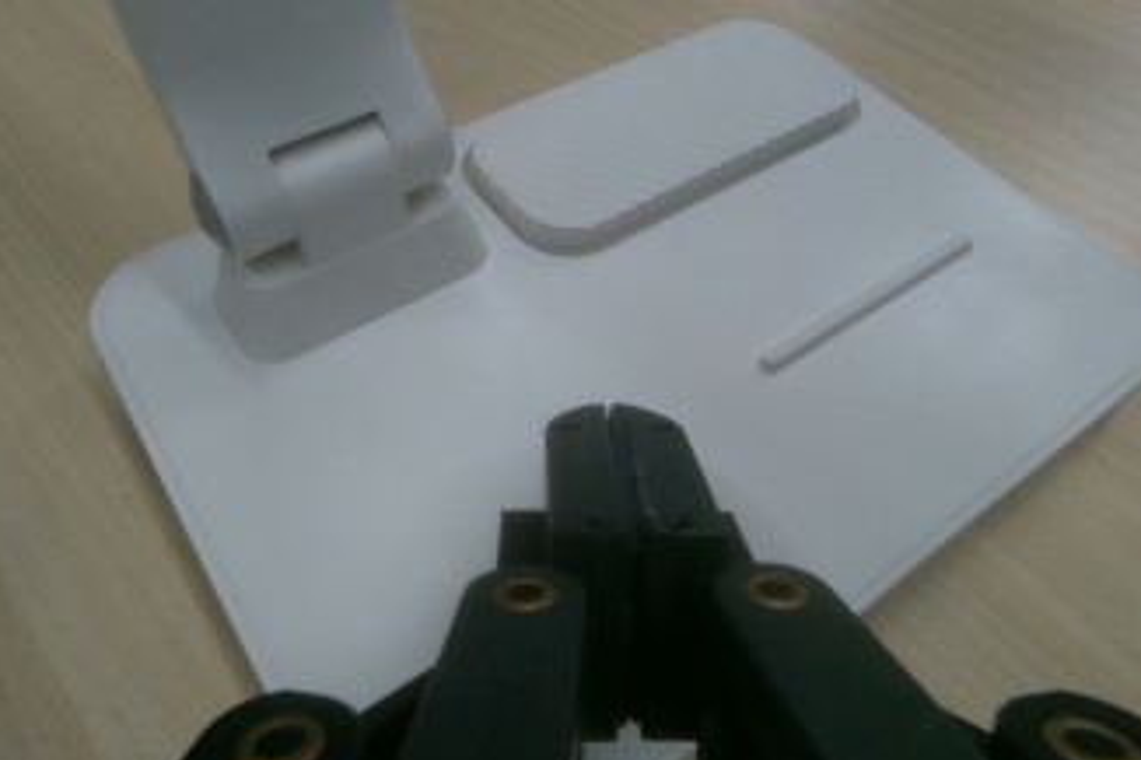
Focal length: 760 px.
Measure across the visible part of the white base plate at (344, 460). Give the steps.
Physical size ~ 17.5 cm
Opposite edges: (175, 503), (1132, 276)
Size in the image = sqrt((1132 - 175)**2 + (503 - 276)**2) = 984 px
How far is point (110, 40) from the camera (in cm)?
21.1
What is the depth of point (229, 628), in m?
0.118
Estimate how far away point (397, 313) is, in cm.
13.3
